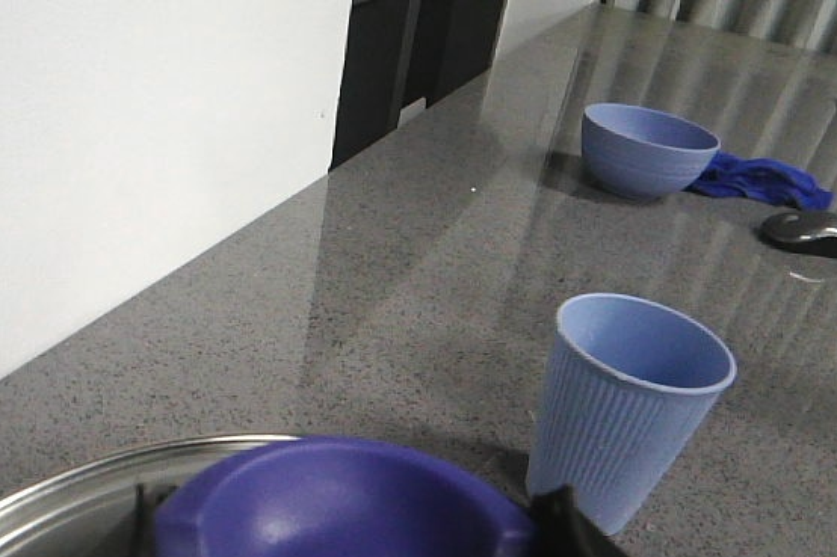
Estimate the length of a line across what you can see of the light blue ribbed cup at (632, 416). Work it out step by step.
True span ≈ 7.0 cm
Opposite edges: (548, 374), (685, 444)
Apparent span = √((685 - 548)² + (444 - 374)²) = 154 px
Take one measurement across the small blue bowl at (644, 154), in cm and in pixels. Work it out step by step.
True span ≈ 12.9 cm
Opposite edges: (582, 140), (704, 168)
Apparent span = √((704 - 582)² + (168 - 140)²) = 125 px
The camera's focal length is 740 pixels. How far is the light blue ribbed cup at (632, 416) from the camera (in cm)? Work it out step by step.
Distance from the camera = focal length · true span / apparent span = 740 · 7.0 / 154 = 33.6 cm
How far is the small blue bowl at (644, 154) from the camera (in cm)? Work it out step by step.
Distance from the camera = focal length · true span / apparent span = 740 · 12.9 / 125 = 76.4 cm
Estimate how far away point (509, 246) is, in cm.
68.0
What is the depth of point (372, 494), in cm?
12.2
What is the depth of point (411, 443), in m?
0.43
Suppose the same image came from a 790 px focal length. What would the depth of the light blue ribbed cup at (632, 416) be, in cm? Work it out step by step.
Distance from the camera = focal length · true span / apparent span = 790 · 7.0 / 154 = 35.9 cm
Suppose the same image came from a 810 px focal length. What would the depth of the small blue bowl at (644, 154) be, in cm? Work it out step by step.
Distance from the camera = focal length · true span / apparent span = 810 · 12.9 / 125 = 83.6 cm
